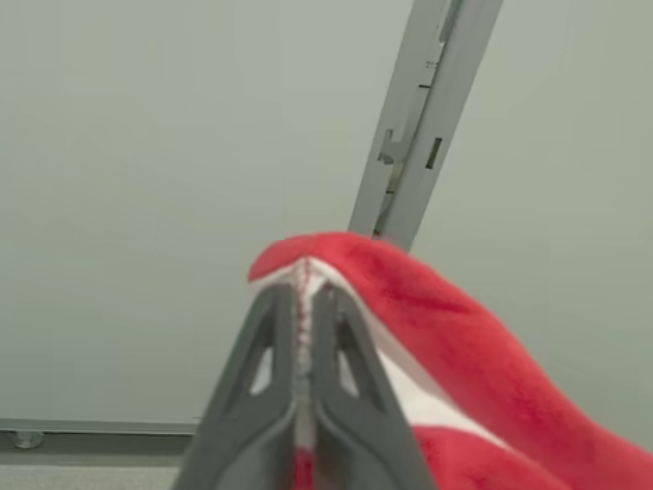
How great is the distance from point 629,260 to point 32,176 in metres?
0.687

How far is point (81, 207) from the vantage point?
0.671 meters

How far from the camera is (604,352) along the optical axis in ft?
3.033

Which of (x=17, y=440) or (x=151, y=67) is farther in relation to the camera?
(x=17, y=440)

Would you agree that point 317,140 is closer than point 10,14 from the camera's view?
No

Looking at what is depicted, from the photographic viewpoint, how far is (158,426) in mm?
845

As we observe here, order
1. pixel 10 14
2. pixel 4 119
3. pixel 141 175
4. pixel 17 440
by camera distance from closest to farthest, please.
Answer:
pixel 10 14 < pixel 4 119 < pixel 141 175 < pixel 17 440

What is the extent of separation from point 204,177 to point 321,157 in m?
0.120

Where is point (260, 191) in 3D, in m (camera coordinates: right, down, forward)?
(-0.068, -0.054, 0.703)

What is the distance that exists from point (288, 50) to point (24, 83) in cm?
24.0

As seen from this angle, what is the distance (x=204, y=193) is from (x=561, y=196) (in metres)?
0.396

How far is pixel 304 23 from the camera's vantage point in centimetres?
62.5

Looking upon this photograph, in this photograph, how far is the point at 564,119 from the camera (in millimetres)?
729

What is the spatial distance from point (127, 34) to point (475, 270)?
0.463m

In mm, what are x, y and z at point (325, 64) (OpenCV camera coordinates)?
(-1, -169, 648)

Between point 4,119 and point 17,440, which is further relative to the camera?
point 17,440

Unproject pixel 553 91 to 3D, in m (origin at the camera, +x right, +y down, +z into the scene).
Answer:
(0.229, -0.155, 0.710)

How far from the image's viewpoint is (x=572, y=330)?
2.927 ft

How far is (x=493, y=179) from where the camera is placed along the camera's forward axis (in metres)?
0.753

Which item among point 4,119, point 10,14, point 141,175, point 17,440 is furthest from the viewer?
point 17,440

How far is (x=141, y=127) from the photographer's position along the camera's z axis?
64.1cm

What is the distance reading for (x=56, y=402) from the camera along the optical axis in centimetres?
79.3

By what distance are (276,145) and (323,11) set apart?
13.3cm
